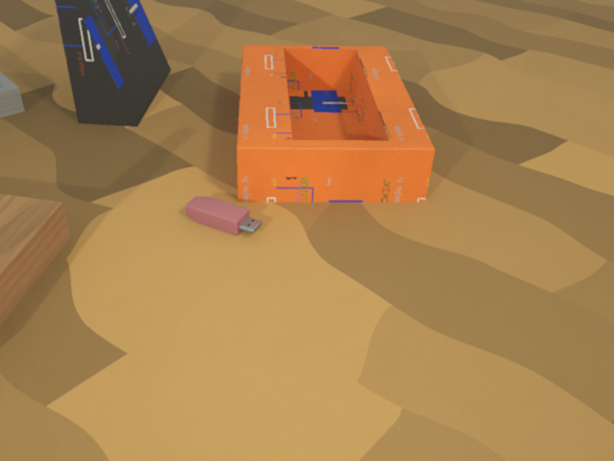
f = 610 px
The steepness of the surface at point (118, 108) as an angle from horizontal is 90°.
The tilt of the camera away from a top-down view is 54°.
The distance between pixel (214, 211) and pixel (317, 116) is 0.12 m.
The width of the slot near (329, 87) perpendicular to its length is 0.04 m.
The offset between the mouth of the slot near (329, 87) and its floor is 0.03 m.
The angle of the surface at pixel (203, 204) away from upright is 87°.
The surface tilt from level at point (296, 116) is 0°.
